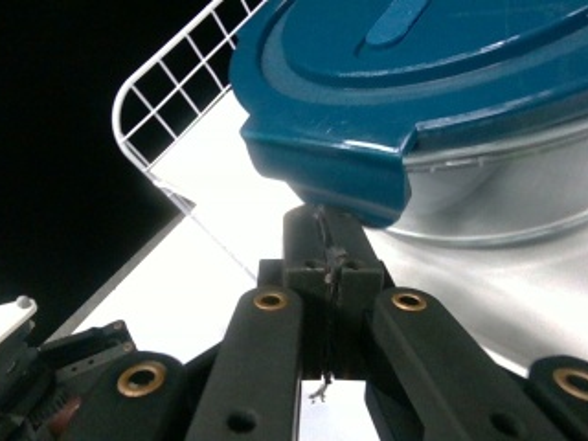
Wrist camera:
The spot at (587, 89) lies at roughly 0.073 metres from the camera.
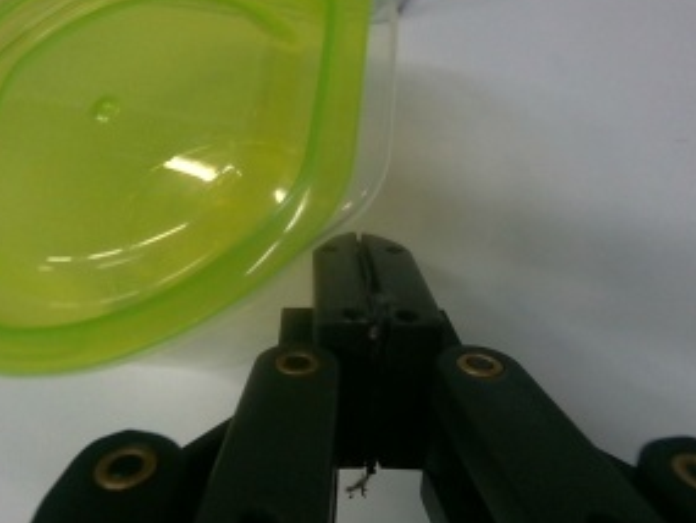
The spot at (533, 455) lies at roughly 0.057 metres from the camera.
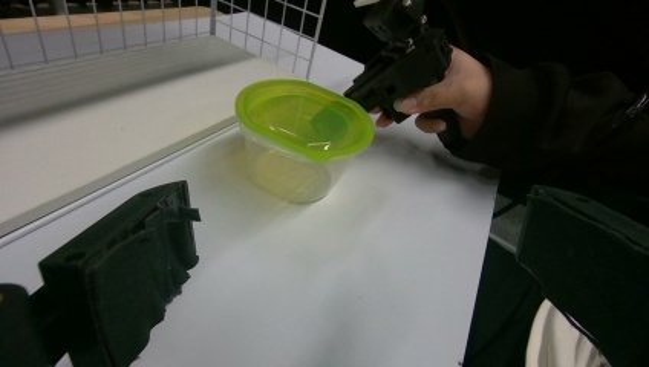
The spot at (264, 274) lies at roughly 0.208 metres from the camera.
